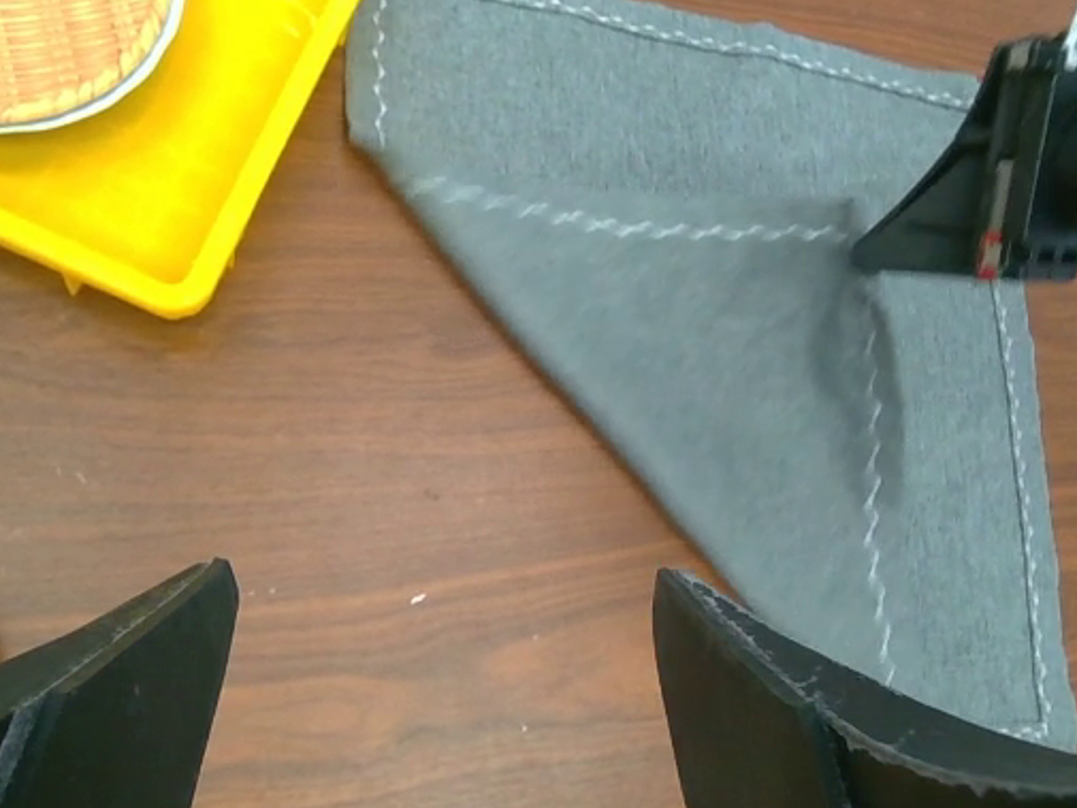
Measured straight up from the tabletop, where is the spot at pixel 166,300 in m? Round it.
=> approximately 0.06 meters
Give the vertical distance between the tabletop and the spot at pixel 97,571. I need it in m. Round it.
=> approximately 0.00 meters
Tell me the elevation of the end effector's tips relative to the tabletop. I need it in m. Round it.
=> approximately 0.28 meters
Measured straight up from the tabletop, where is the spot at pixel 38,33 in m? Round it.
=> approximately 0.04 meters
